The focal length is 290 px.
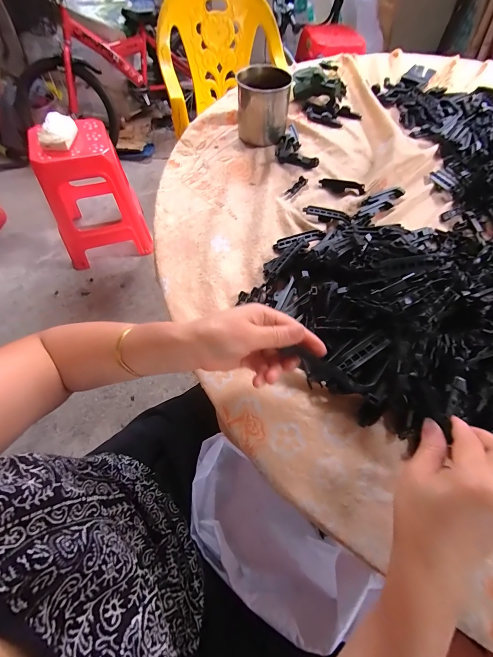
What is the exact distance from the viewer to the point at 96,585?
23.3cm

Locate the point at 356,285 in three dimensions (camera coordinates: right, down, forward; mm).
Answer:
(123, -49, 325)

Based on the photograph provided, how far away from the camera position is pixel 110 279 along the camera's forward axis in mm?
1276

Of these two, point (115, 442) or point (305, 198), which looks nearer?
point (305, 198)

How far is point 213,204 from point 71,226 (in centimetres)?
96.9

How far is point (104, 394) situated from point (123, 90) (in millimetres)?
1800

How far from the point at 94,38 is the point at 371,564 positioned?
7.555ft

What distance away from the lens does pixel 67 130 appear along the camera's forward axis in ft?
3.46

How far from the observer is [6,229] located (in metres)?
1.34

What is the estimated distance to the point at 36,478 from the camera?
22.4cm

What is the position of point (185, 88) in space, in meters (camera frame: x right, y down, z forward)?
(-0.383, -1.506, 1.813)

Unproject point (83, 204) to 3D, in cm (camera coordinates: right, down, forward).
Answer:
(-83.2, -63.2, 147.7)

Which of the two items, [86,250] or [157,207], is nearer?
[157,207]

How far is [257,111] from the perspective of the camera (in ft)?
1.65

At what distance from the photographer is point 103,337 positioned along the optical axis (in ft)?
1.02

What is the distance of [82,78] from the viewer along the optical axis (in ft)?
5.05

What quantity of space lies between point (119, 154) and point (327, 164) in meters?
1.69

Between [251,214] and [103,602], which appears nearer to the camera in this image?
[103,602]

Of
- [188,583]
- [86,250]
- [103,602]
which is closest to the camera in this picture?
[103,602]

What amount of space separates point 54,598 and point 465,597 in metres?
0.32

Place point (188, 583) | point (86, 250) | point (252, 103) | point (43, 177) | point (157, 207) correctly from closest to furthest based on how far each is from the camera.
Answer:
point (188, 583) < point (157, 207) < point (252, 103) < point (43, 177) < point (86, 250)

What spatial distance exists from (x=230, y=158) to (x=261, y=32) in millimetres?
1238

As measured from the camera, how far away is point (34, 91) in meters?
1.49
